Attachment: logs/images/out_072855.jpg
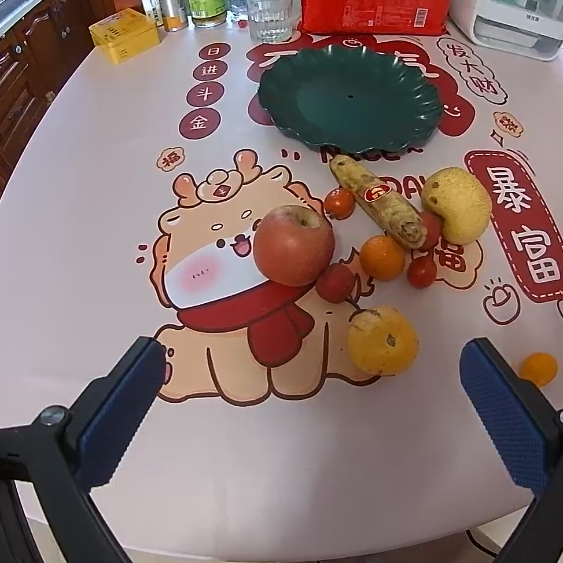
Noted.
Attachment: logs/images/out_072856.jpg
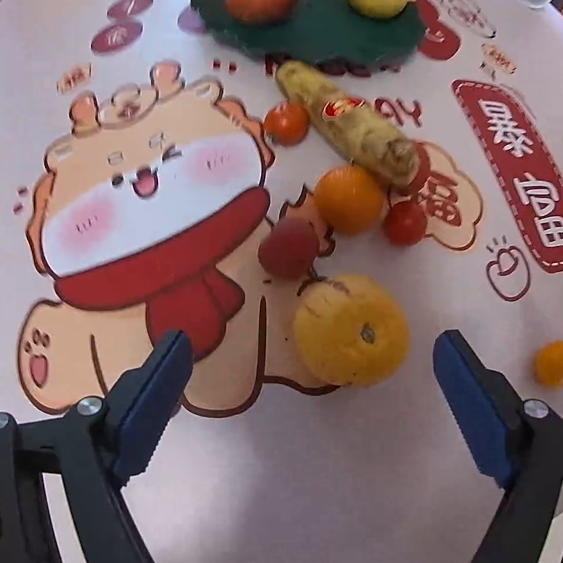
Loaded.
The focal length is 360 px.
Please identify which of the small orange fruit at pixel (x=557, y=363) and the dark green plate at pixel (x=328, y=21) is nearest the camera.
the small orange fruit

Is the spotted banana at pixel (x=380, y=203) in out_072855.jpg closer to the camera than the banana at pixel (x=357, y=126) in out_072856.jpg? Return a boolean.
false

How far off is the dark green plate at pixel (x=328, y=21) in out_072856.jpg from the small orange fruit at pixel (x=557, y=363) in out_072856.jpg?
0.353 metres

